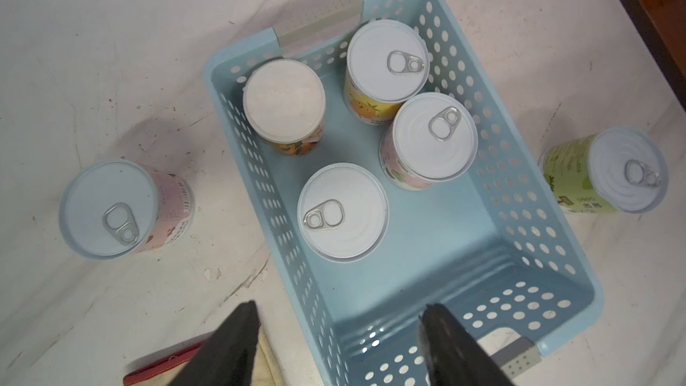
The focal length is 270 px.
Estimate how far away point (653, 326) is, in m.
0.282
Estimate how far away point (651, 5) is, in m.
0.326
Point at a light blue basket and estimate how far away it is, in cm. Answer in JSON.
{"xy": [479, 248], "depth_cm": 28.3}
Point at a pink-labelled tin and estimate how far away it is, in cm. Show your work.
Location: (127, 208)
Edges: (114, 160), (135, 252)
Span in pixels = √((135 − 114)² + (252 − 160)²) = 94 px
Physical span ≈ 7.2 cm
Depth = focal length × physical span ÷ span in pixels = 270 × 7.2 ÷ 94 = 20.7 cm
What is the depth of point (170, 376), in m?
0.240
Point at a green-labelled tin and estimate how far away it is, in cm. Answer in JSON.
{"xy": [604, 171], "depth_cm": 24.3}
